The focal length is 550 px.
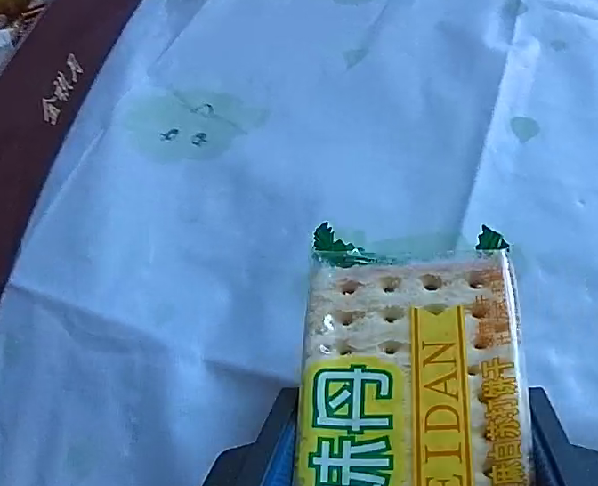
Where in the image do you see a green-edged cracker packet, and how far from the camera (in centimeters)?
[414, 434], 9.9 centimeters

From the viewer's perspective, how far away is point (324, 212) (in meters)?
0.185

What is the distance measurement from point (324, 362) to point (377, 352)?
12 mm

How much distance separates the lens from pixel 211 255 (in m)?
0.187

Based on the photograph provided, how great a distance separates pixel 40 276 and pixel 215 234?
3.10 inches

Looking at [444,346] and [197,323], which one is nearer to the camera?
[444,346]

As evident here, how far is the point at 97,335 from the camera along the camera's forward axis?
0.594 ft

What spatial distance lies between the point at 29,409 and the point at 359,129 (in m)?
0.160

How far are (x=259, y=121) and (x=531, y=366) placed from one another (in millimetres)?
143

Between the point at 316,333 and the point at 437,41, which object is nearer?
the point at 316,333

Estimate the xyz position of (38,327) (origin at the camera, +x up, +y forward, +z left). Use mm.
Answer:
(-31, 190, 101)

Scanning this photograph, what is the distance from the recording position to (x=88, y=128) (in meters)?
0.250

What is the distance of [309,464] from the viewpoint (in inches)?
3.94

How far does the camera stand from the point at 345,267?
13.0 cm

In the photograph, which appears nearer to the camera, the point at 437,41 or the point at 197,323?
the point at 197,323

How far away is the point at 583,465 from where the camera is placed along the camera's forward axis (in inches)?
3.11

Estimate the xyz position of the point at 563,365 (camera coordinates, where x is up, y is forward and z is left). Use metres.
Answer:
(-0.033, 0.132, -0.070)

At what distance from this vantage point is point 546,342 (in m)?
0.137
